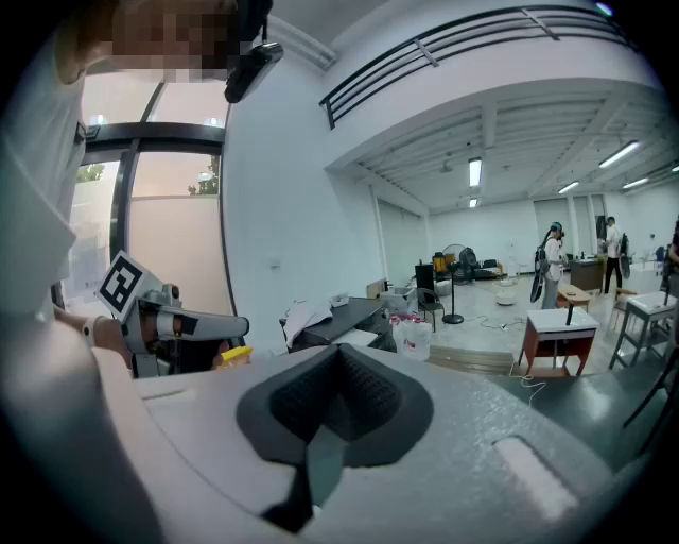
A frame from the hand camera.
> How far into the scene is the spot at pixel <365, 140>, counting from the camera (meters)?
Somewhere near 1.40 m.
> What's the spatial distance between the spot at pixel <223, 256> and the spot at pixel <445, 301> (meters)?
Close to 4.37 m.
> How far away does the spot at pixel <445, 301> sit from the point where this was shot (meters)?
Approximately 3.48 m.
> Camera distance of the spot at pixel <351, 248> (meters)?
About 2.12 m from the camera.
> What's the distance from my viewpoint to the spot at pixel <223, 256> (meters)?
Somewhere near 1.20 m.
